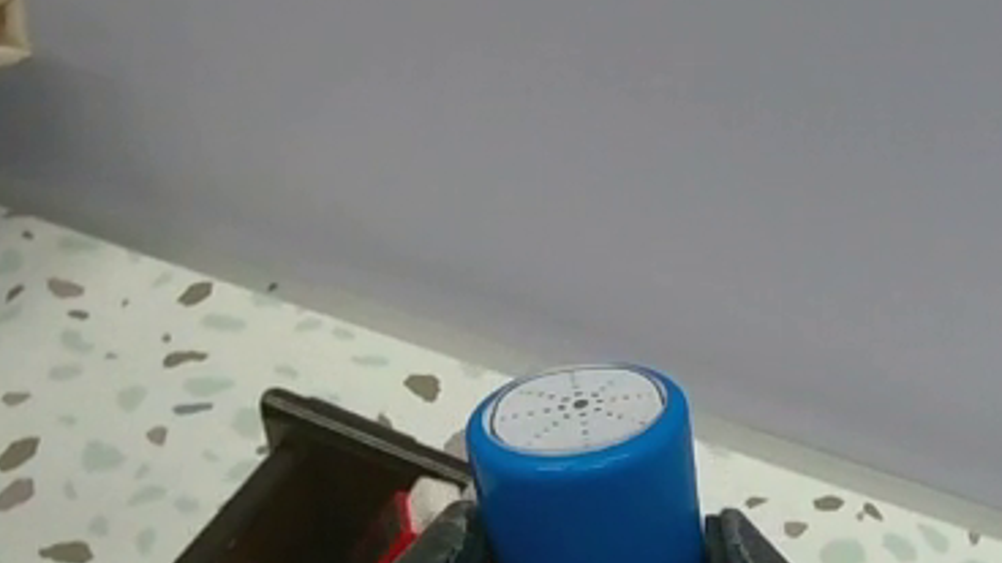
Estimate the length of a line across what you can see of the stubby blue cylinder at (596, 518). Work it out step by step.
Actual size ≈ 2.6 cm
Opposite edges: (488, 537), (698, 502)
Size in the image = √((698 − 488)² + (537 − 502)²) = 213 px
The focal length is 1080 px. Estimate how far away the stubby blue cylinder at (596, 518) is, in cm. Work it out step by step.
Distance = focal length × actual size / size in the image = 1080 × 2.6 / 213 = 13.2 cm
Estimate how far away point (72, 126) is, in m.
0.55
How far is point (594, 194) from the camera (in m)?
0.47
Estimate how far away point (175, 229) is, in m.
0.56
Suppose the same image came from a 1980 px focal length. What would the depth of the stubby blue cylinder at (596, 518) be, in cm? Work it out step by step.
Distance = focal length × actual size / size in the image = 1980 × 2.6 / 213 = 24.2 cm
